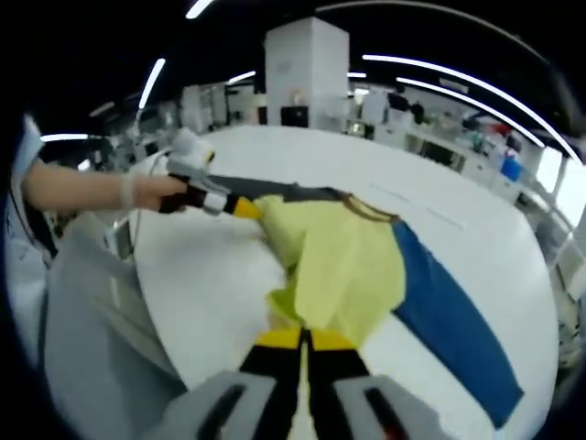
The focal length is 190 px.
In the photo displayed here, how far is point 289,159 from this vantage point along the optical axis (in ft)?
2.149

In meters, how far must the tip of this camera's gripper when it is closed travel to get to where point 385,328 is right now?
0.131

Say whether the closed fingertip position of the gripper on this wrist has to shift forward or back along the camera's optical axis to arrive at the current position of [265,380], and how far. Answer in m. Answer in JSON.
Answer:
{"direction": "back", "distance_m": 0.071}

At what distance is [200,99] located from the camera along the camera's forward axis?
386.4cm

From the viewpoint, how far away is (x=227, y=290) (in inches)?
9.71

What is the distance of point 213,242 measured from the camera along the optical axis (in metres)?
0.321

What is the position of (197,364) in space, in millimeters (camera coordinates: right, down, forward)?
(-120, 148, 162)

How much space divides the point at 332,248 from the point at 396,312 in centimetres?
14.0

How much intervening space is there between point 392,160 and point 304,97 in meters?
2.357

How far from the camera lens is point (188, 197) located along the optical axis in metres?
0.262

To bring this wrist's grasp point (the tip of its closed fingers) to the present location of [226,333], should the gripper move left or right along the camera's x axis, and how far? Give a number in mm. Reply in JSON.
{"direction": "left", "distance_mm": 101}

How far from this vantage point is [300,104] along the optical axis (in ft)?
7.777

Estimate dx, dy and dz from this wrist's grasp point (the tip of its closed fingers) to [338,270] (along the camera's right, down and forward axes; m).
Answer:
(0.042, -0.006, 0.144)

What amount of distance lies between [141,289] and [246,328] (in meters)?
0.209

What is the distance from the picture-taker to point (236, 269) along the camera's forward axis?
0.906ft

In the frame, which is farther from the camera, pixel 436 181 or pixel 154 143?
pixel 154 143

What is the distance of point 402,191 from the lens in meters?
0.484

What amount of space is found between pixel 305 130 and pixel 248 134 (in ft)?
1.298

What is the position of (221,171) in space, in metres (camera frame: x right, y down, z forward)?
(-0.275, -0.223, 0.591)

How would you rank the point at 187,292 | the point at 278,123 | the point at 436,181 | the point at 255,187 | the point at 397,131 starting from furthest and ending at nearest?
the point at 278,123 → the point at 397,131 → the point at 436,181 → the point at 255,187 → the point at 187,292

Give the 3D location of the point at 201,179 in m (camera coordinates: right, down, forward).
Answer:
(-0.169, -0.098, 0.285)

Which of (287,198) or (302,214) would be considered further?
(287,198)

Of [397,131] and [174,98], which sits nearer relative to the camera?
[397,131]

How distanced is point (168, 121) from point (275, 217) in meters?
5.814

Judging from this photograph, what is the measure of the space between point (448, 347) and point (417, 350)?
0.051 m

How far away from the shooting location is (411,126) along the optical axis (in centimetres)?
196.7

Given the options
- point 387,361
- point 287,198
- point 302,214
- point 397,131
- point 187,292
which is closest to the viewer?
point 387,361
